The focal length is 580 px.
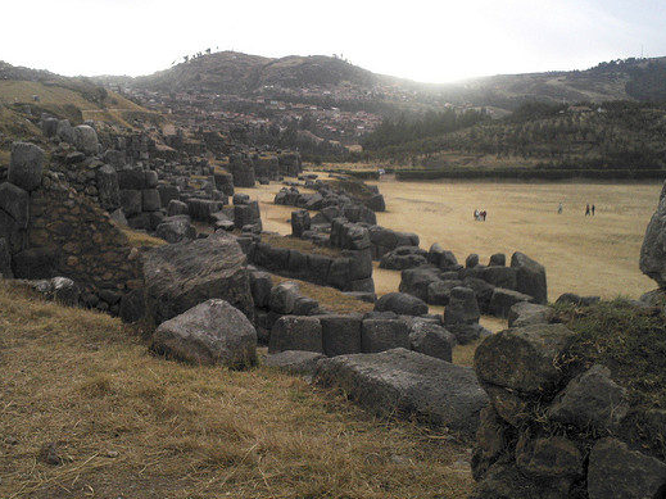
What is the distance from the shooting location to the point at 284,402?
5.64 m

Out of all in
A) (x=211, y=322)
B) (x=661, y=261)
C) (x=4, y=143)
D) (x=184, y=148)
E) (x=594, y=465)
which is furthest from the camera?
(x=184, y=148)

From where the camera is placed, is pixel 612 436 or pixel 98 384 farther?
pixel 98 384

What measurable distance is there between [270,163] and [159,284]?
144 ft

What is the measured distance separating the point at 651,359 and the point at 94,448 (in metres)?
3.85

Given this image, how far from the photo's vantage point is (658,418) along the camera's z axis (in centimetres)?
265

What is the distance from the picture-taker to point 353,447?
4666mm

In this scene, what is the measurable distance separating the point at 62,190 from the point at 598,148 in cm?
6798

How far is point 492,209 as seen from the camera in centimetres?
4217

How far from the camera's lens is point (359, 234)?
1896 cm

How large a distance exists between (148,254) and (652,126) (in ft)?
245

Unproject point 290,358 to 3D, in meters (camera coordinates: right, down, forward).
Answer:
(-0.55, 1.41, 7.52)

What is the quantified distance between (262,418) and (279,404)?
16.5 inches

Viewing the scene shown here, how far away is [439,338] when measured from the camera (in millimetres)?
10533

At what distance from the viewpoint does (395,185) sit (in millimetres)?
57691

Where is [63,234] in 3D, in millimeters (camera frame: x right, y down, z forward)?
(-5147, -295, 10961)

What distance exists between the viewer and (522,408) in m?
3.16

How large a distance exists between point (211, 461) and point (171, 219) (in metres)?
16.0

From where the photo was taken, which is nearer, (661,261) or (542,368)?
(542,368)

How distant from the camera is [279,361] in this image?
7.43 metres

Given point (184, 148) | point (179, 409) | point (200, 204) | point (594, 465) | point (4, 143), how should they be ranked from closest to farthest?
point (594, 465)
point (179, 409)
point (4, 143)
point (200, 204)
point (184, 148)

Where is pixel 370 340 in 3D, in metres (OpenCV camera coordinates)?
(0.63, 1.55, 9.92)
